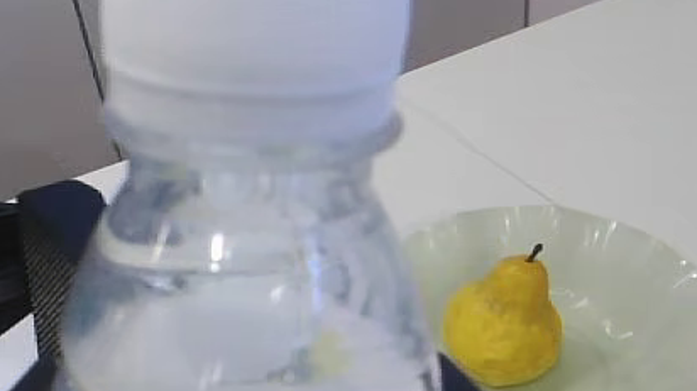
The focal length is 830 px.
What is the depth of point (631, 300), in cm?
59.9
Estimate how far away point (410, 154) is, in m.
0.835
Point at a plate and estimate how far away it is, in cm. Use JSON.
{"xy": [613, 337], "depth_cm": 59.5}
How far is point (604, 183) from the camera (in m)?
0.756
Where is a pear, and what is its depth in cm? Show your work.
Position in the image: (503, 322)
Endpoints: (487, 273), (517, 386)
Span in pixels = sqrt((517 - 487)^2 + (386 - 273)^2) = 117 px
Physical span: about 7.8 cm
Depth = focal length * physical span / span in pixels = 830 * 7.8 / 117 = 55.3 cm
